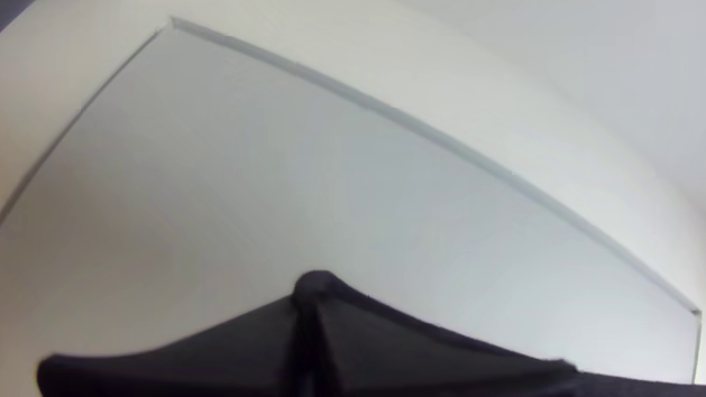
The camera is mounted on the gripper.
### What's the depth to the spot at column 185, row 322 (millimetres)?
595 millimetres.

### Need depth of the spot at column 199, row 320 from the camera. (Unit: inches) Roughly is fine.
24 inches.

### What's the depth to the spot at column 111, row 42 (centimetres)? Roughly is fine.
82 centimetres.

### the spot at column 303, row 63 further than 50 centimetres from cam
Yep.

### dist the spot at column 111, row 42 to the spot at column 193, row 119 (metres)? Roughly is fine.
0.39 metres.

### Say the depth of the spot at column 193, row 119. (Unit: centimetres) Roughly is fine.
76 centimetres.

